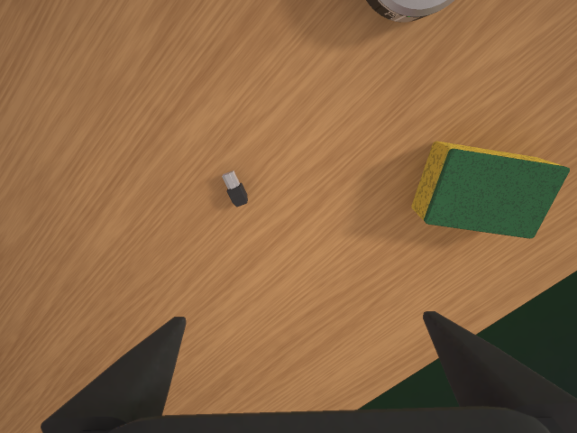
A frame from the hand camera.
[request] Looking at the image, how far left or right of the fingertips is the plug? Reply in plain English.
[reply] 5.4 cm left or so.
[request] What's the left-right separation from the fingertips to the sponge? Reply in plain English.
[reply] Roughly 17.7 cm right for the sponge.
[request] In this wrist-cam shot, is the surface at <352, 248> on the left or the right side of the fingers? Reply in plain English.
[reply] That's right.
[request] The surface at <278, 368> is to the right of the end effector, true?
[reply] no
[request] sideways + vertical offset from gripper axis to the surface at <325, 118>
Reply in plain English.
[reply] It needs 3.4 cm right and 4.8 cm up.
